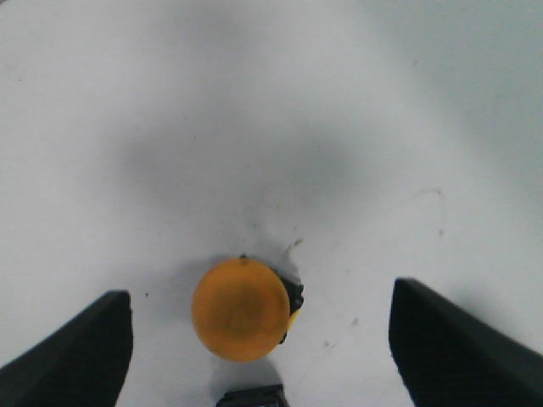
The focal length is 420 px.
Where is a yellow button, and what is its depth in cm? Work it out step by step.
Position in the image: (240, 300)
Edge pixels: (205, 345), (276, 274)
Apparent size = sqrt((276 - 205)**2 + (345 - 274)**2) = 100 px
Physical size ~ 3.7 cm
Distance = focal length * physical size / apparent size = 420 * 3.7 / 100 = 15.5 cm
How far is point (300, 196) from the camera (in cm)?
23.9
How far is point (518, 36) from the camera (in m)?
0.23
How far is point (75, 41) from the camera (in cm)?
26.7
